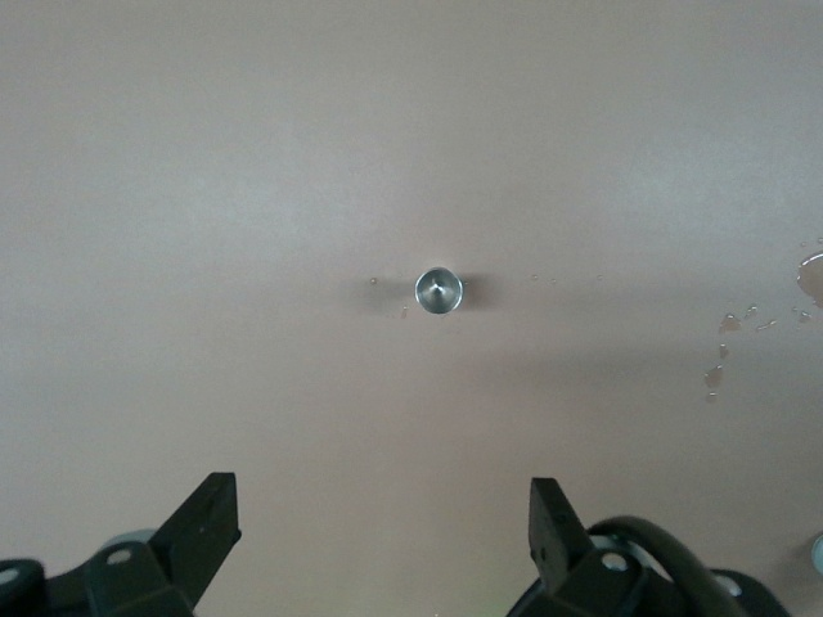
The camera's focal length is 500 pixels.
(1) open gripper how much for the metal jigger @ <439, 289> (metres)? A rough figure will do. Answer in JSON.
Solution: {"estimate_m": 0.06}
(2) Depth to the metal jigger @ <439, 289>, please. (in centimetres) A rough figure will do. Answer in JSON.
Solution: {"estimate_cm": 62}
